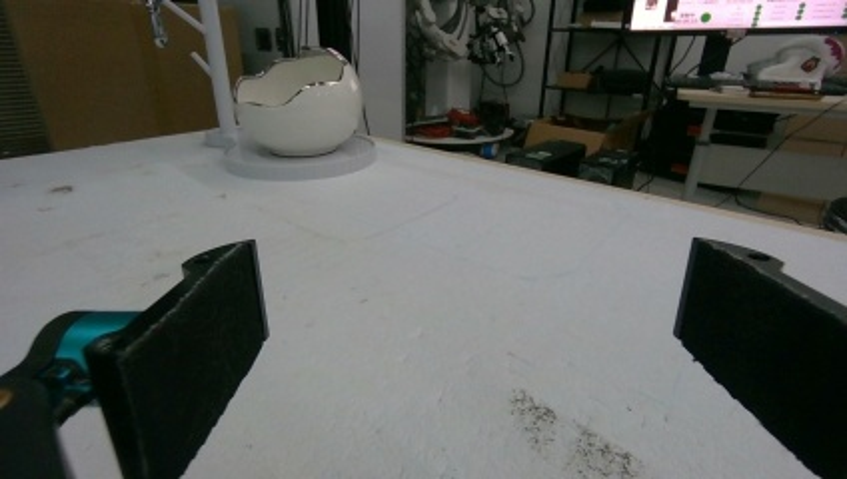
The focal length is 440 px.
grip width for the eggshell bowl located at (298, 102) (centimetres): 12.0
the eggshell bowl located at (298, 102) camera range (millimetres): 408
